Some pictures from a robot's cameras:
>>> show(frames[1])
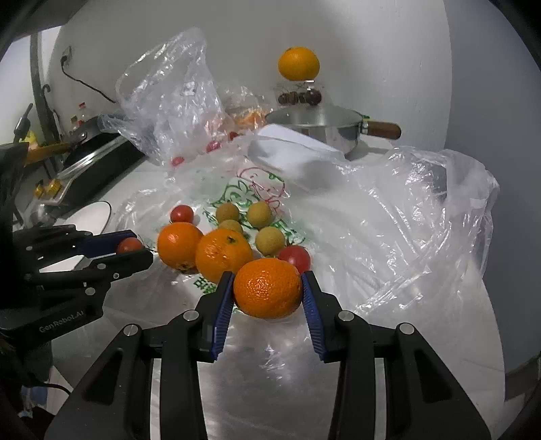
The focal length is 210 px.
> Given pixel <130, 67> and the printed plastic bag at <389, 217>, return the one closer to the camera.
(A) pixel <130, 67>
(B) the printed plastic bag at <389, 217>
(B)
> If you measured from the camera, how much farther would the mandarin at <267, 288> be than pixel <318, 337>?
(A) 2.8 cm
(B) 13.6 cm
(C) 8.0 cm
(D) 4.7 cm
(A)
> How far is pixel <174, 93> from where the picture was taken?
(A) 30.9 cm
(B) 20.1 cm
(A)
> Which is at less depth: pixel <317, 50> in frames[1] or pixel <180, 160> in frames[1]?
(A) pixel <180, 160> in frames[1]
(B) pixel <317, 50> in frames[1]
(A)
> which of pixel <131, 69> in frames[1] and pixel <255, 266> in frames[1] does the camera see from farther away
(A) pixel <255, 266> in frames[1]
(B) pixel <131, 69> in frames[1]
(B)
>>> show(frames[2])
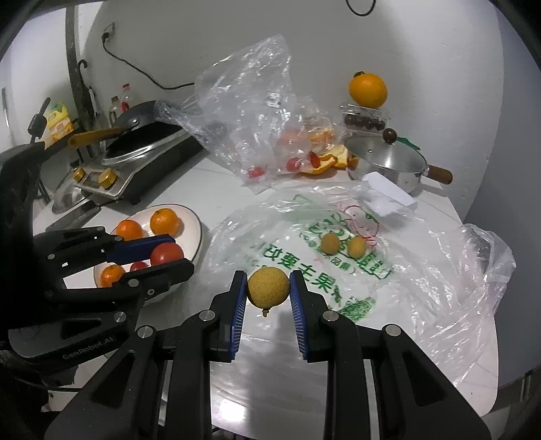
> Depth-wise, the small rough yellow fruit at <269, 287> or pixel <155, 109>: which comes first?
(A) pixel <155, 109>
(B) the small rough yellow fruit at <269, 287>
(B)
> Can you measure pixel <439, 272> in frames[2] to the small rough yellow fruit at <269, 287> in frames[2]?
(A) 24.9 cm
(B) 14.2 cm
(A)
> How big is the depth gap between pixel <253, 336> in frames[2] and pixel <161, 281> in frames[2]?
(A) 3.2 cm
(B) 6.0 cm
(B)
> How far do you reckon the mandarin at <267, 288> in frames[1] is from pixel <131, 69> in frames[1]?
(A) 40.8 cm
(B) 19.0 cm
(A)
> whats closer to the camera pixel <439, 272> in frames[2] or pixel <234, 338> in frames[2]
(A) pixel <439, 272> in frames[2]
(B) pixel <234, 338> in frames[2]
(B)
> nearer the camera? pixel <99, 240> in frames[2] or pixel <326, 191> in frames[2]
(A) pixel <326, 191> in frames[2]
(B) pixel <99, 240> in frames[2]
(B)
